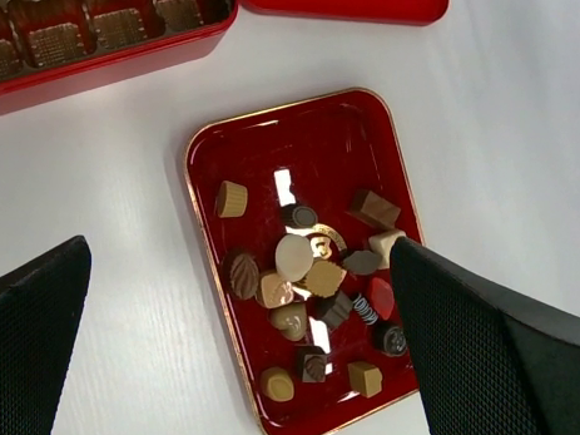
Depth of point (544, 285) from the viewer, in inches? Answer in JSON. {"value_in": 18.4}
Is point (553, 272) more in the foreground than point (279, 324)? Answer in JSON. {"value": false}
How far away does point (70, 400) sit from the point where this was shot, in inches? Answer in JSON. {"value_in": 12.6}
What's the camera's distance to point (382, 154), in inches? Answer in JSON. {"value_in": 15.5}
For this image, determine the depth of point (276, 281). Use inches. Answer in JSON. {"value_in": 14.1}
